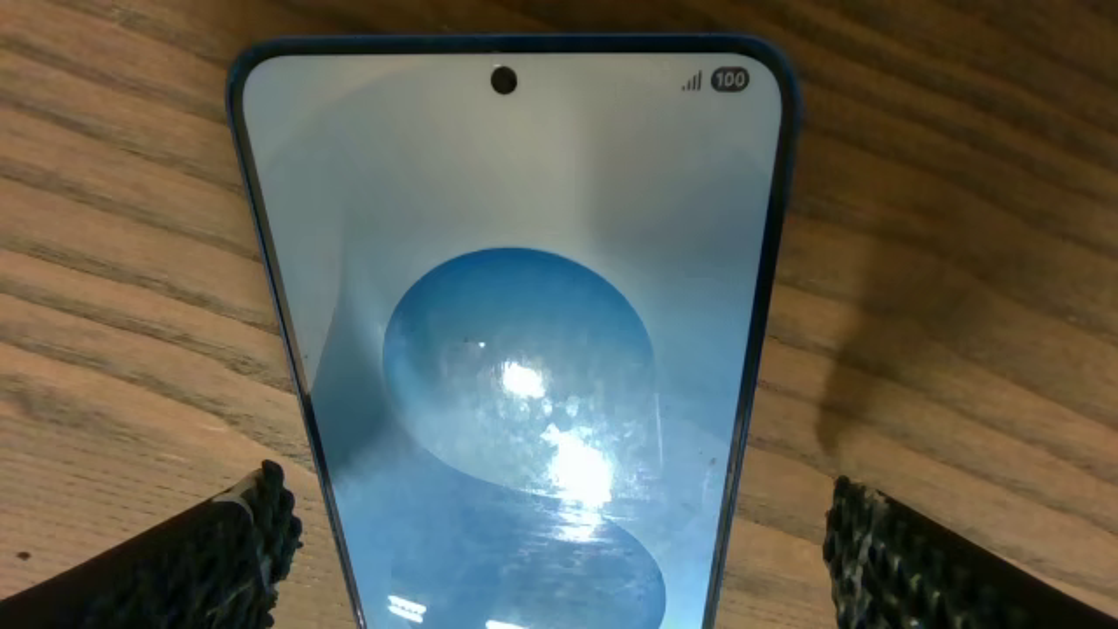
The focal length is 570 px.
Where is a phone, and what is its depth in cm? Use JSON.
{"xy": [517, 189], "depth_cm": 7.8}
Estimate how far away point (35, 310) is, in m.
0.098
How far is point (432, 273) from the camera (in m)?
0.084
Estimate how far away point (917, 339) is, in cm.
9.6
